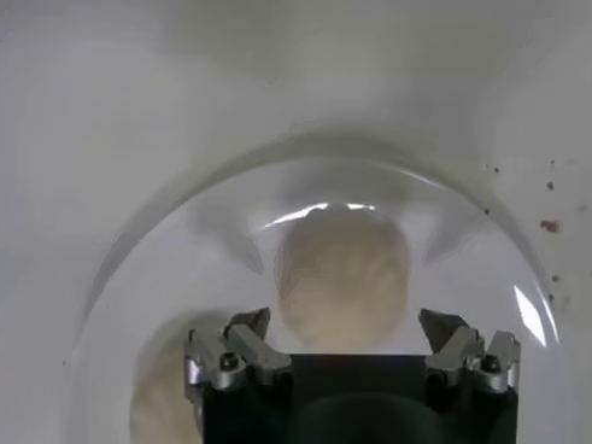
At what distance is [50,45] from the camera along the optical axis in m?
0.263

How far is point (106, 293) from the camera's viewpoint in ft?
0.801

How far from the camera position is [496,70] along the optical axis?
0.278 metres

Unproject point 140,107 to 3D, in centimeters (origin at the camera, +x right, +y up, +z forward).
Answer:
(-9.9, 7.3, 26.4)

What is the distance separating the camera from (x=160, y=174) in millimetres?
263

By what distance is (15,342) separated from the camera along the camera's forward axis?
256 mm

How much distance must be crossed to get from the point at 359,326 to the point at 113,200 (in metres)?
0.178

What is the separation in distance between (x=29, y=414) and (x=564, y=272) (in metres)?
0.372

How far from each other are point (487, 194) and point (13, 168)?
313mm

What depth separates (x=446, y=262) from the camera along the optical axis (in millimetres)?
259

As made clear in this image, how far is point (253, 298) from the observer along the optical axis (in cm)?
25.7

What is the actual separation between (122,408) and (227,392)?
0.147 meters

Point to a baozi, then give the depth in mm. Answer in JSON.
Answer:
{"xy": [341, 278], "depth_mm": 259}

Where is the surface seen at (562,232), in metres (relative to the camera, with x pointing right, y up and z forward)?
(0.196, -0.007, 0.277)

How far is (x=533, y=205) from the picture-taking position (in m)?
0.276
